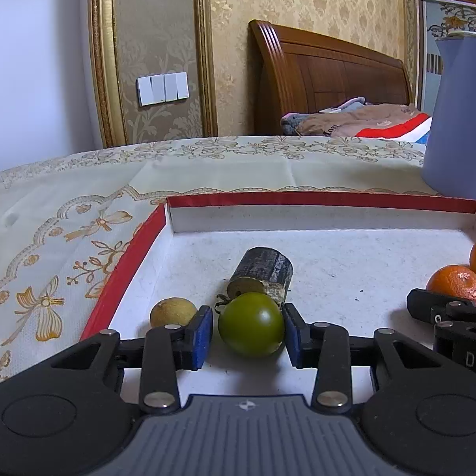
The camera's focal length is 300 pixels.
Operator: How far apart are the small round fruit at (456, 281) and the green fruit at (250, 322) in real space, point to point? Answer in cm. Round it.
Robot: 13 cm
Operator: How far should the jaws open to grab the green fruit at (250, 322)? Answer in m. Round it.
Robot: 0.03 m
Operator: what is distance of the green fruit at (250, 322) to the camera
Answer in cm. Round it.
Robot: 13 cm
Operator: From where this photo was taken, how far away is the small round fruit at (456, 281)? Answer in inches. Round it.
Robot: 6 in
